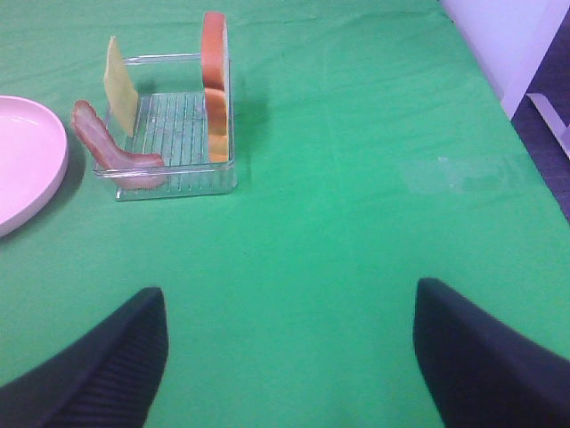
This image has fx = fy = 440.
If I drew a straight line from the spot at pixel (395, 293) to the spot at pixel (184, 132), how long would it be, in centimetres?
About 29.9 cm apart.
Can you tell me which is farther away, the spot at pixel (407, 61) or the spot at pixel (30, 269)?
I'd go with the spot at pixel (407, 61).
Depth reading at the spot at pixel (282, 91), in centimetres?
Close to 57.2 cm.
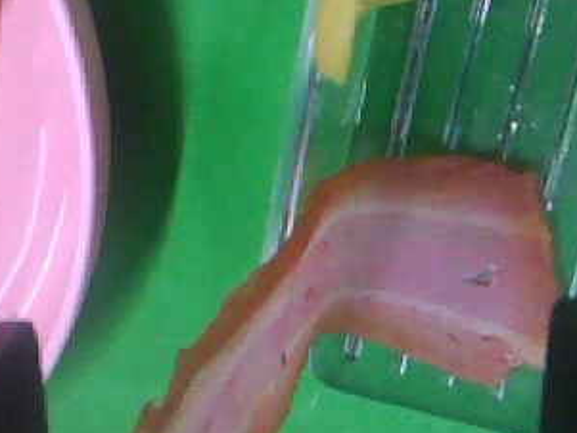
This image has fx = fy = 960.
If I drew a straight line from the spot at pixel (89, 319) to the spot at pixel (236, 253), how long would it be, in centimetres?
About 4.2 cm apart.
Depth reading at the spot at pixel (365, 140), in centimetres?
Close to 21.0 cm.
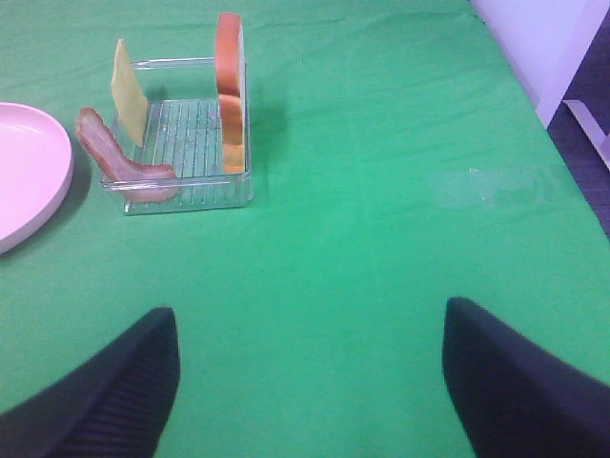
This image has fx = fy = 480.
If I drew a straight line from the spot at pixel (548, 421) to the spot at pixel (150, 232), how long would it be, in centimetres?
About 41.1 cm apart.
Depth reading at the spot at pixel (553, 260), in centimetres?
Close to 42.5 cm.
